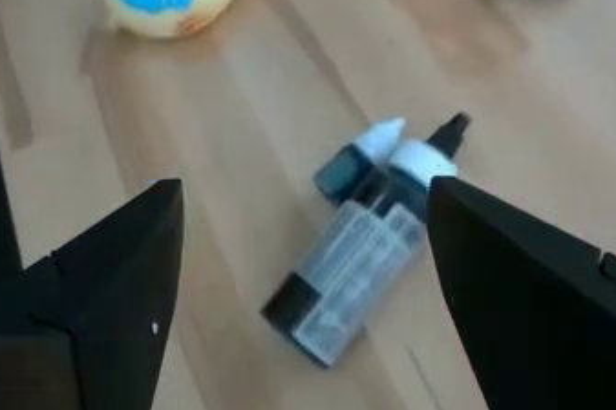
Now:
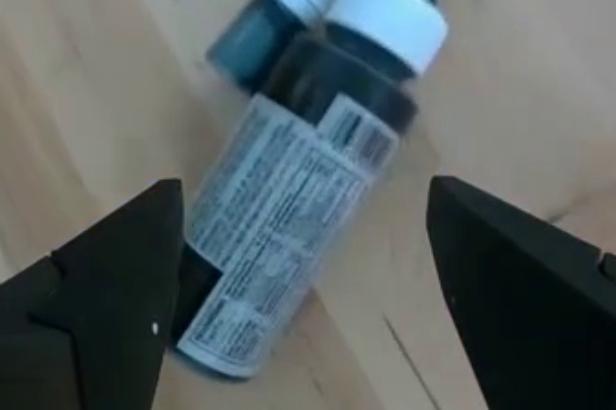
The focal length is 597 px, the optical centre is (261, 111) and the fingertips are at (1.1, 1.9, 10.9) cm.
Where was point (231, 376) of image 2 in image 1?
[321, 362]
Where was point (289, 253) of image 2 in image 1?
[361, 289]
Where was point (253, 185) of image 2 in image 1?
[344, 247]
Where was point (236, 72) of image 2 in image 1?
[332, 187]
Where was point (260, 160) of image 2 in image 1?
[349, 234]
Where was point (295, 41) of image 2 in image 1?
[370, 172]
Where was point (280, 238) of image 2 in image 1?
[356, 280]
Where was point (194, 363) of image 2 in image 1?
[301, 347]
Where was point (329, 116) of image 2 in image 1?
[390, 214]
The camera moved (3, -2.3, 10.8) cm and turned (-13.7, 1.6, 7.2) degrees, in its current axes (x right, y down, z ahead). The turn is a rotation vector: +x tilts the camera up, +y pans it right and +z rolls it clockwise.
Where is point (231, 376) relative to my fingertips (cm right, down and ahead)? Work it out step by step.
Same point in image 1: (321, 362)
Lens distortion: small
With the camera's turn undone = (321, 362) rotated by (13.7, -1.6, -7.2) degrees = (321, 199)
Disparity in y = 199 - 376 = -177 px
Pixels from centre = 199 - 111 = 88 px
Depth = (focal length · move down - pixels from centre · move ahead) / disparity = (597 · (-2.3) - 88 · 10.8) / (-177) = (-1373.1 - 950.4) / (-177) = -2323.5 / (-177) = 13.1 cm
Right of the camera = (x - centre x) · depth / focal length = (231 - 261) · 13.1 / 597 = -0.7 cm
Down from the camera = (y - centre y) · depth / focal length = (376 - 111) · 13.1 / 597 = 5.8 cm
From the fingertips = (right, down, depth) - fingertips = (-0.7, 5.8, 13.1) - (1.1, 1.9, 10.9) = (-1.8, 3.9, 2.2) cm
Is that point where the fingertips would close? no
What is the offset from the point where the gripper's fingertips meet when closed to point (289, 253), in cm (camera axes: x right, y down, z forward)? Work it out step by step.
Same point in image 1: (361, 289)
Lens distortion: small
With the camera's turn undone = (361, 289) rotated by (13.7, -1.6, -7.2) degrees = (352, 129)
Disparity in y = 129 - 253 = -124 px
Pixels from centre = 129 - 111 = 18 px
Depth = (focal length · move down - pixels from centre · move ahead) / disparity = (597 · (-2.3) - 18 · 10.8) / (-124) = (-1373.1 - 194.4) / (-124) = -1567.5 / (-124) = 12.6 cm
Right of the camera = (x - centre x) · depth / focal length = (289 - 261) · 12.6 / 597 = 0.6 cm
Down from the camera = (y - centre y) · depth / focal length = (253 - 111) · 12.6 / 597 = 3.0 cm
From the fingertips = (right, down, depth) - fingertips = (0.6, 3.0, 12.6) - (1.1, 1.9, 10.9) = (-0.5, 1.1, 1.7) cm
Is that point where the fingertips would close? maybe
